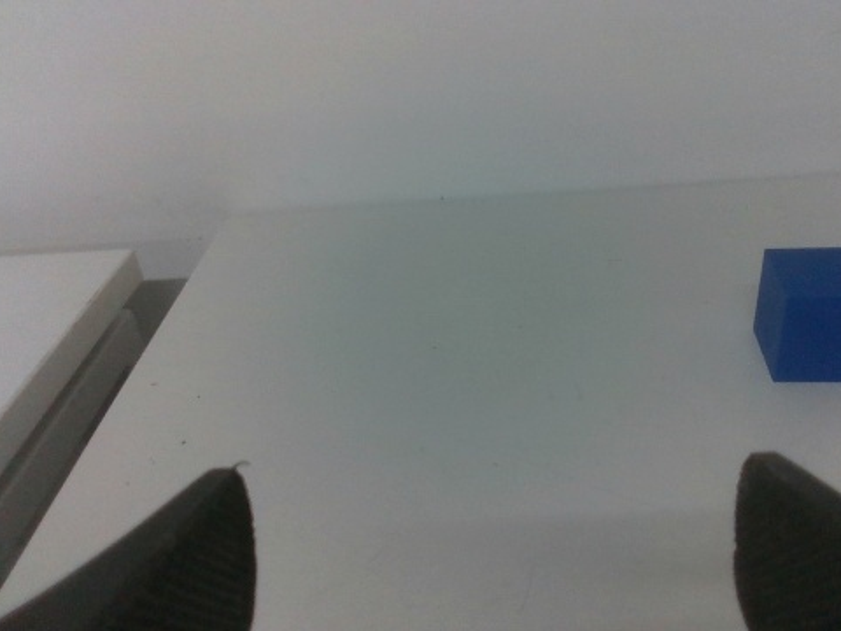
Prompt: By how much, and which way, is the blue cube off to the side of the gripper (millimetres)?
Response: Approximately 169 millimetres to the right.

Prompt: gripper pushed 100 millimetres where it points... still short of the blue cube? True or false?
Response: true

